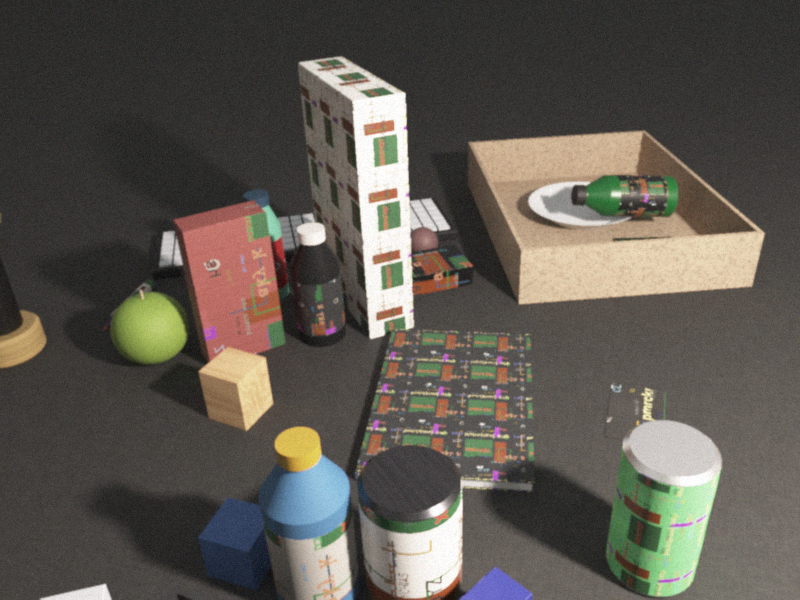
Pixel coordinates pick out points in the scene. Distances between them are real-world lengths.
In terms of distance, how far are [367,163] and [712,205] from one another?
0.528 meters

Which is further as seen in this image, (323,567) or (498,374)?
(498,374)

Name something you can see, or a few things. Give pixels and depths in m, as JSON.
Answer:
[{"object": "ball", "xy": [423, 239], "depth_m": 1.008}, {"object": "cube", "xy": [236, 544], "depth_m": 0.554}]

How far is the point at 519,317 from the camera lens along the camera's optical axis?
2.923ft

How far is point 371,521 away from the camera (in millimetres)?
502

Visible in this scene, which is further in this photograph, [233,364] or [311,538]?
[233,364]

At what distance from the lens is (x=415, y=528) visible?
0.490m

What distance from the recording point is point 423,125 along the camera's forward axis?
5.081 feet

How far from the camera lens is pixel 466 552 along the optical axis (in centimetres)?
59.3

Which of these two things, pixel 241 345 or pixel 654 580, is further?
pixel 241 345

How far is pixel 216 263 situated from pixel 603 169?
2.474 ft

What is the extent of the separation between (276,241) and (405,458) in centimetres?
45.3

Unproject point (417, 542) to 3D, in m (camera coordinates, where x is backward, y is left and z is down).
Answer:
(-0.497, -0.012, 0.165)

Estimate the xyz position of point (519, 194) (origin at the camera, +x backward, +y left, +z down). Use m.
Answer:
(-1.206, -0.197, -0.174)

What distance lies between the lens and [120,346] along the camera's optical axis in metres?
0.801

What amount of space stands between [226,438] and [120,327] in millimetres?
184

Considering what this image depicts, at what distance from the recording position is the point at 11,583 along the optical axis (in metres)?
0.585

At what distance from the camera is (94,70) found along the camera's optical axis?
2.107m
